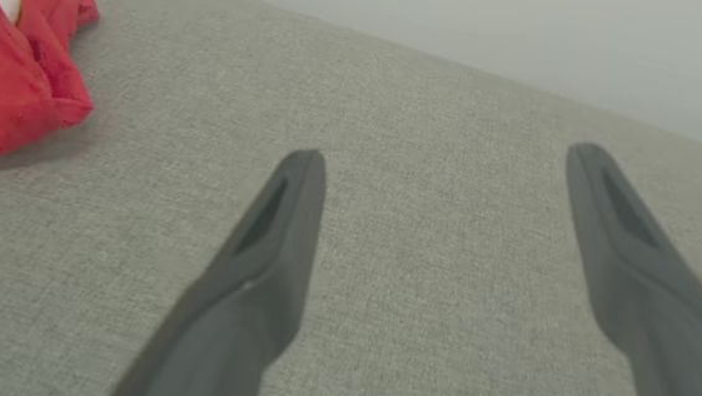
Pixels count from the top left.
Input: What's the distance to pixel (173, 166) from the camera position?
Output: 0.303 m
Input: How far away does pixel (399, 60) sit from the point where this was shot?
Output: 0.444 m
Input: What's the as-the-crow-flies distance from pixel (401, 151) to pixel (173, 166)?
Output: 0.116 m
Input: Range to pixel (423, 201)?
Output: 0.314 m
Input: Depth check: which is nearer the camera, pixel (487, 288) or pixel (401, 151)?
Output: pixel (487, 288)
